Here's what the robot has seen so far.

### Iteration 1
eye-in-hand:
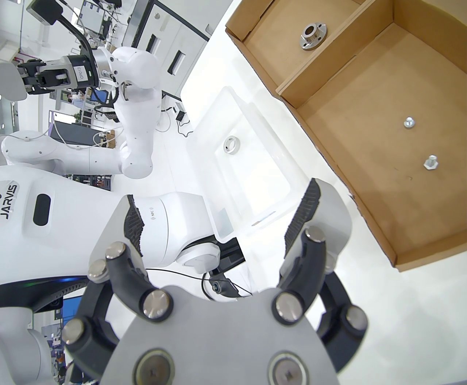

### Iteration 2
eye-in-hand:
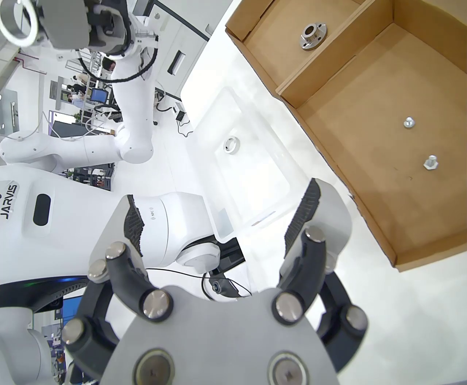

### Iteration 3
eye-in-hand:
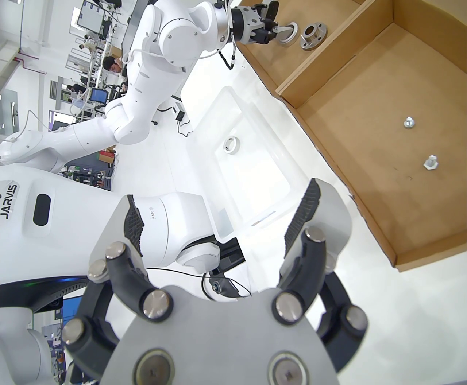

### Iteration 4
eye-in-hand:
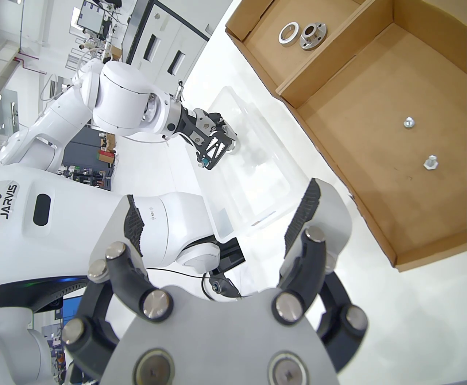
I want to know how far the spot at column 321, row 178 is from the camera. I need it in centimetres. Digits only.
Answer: 31.4
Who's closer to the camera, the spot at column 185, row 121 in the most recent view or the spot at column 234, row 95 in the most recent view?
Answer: spot at column 185, row 121 in the most recent view
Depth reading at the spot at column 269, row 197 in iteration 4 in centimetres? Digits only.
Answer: 39.2
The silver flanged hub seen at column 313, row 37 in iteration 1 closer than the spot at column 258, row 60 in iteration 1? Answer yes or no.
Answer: yes
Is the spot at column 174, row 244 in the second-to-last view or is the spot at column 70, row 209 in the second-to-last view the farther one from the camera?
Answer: spot at column 174, row 244 in the second-to-last view
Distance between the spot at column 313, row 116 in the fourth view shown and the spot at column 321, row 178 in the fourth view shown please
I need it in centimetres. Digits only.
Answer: 12.3
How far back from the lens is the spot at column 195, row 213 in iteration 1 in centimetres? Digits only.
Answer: 53.4
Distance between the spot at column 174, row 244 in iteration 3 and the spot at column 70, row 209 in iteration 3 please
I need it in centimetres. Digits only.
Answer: 25.0
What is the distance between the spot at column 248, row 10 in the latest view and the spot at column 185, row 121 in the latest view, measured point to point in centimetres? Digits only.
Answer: 38.9
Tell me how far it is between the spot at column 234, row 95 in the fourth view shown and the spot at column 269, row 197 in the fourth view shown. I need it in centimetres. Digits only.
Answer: 23.8
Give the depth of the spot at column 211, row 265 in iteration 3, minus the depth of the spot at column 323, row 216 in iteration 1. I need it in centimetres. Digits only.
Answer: 57.6
